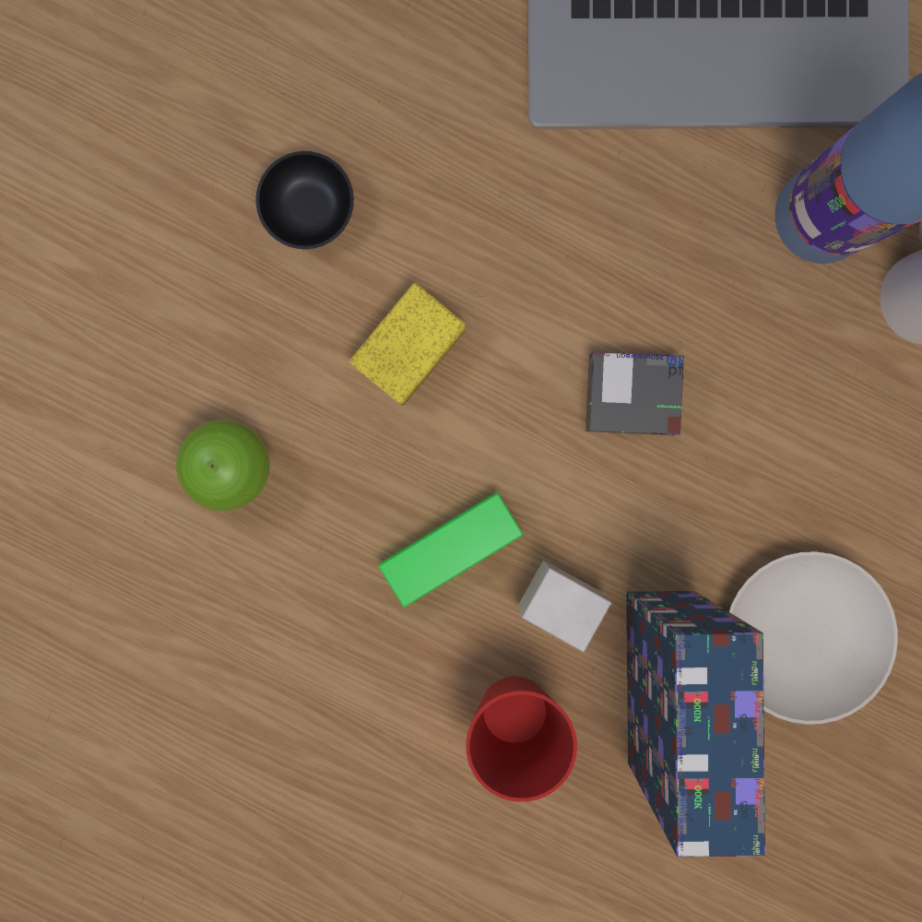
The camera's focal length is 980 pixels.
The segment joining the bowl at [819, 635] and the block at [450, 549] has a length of 34.3 centimeters.
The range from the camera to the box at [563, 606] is 82.3 centimeters.
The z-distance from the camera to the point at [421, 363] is 85.0 centimeters.
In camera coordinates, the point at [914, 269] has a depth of 82.2 centimeters.
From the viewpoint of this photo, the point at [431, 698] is 88.8 centimeters away.
